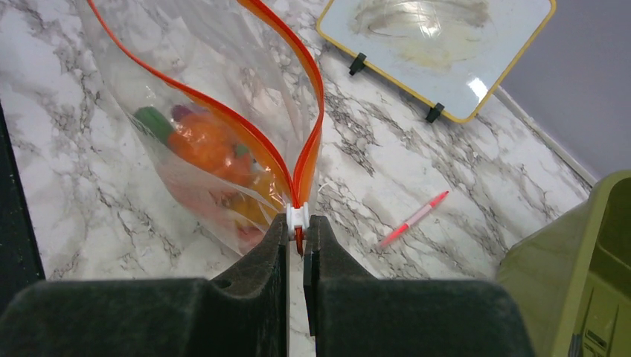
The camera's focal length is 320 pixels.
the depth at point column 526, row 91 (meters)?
Estimated at 0.586 m.

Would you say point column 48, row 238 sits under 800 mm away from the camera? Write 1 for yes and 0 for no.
1

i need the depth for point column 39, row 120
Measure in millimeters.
The depth is 391 mm.

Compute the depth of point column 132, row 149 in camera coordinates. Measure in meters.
Point column 132, row 149 sits about 0.395 m away.

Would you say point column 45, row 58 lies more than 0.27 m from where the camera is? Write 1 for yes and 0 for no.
1

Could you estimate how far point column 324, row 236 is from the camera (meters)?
Maybe 0.111 m.

